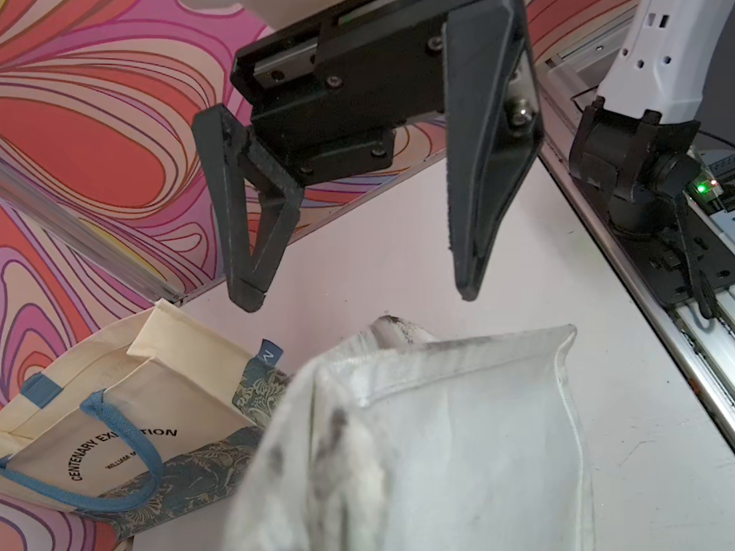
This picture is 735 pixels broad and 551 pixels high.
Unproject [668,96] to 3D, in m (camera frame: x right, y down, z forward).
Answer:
(0.234, -0.133, 0.390)

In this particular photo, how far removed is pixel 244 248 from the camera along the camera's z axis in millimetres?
182

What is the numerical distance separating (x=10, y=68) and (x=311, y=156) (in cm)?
61.8

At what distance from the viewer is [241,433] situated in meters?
0.525

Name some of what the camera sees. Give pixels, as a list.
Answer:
- canvas bag (464, 472)

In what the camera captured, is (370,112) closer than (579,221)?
Yes

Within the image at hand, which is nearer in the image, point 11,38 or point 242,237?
point 242,237

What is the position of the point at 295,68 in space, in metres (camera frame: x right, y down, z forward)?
(-0.031, -0.082, 0.186)

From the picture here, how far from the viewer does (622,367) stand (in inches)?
18.18

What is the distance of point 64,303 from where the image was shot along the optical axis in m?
0.709

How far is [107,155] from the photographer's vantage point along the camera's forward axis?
0.678 meters

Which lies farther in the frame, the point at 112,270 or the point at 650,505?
the point at 112,270

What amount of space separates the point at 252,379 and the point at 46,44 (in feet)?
1.652

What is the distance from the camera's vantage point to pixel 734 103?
548mm

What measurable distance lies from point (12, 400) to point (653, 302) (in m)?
0.747

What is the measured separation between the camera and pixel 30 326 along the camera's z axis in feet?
2.102

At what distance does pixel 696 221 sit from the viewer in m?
0.493

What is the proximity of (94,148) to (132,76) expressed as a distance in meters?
0.143
